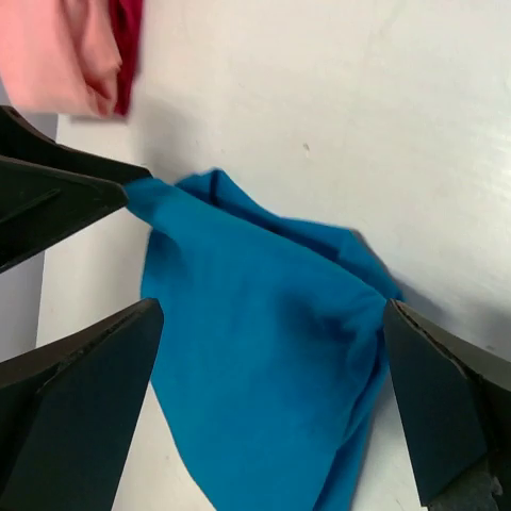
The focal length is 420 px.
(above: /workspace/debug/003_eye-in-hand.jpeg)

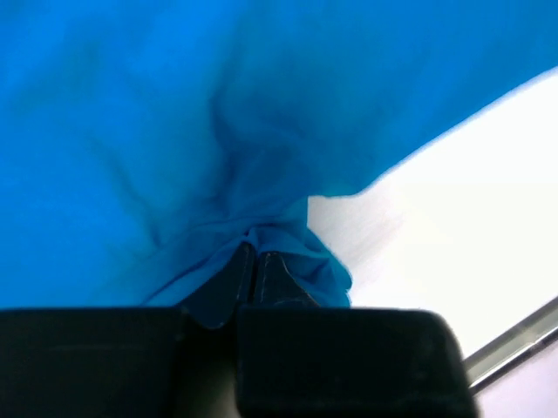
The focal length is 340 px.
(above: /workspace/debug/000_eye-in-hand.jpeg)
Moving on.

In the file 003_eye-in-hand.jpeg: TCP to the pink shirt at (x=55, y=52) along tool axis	309 millimeters
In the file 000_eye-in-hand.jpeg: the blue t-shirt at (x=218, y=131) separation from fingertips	53 millimeters
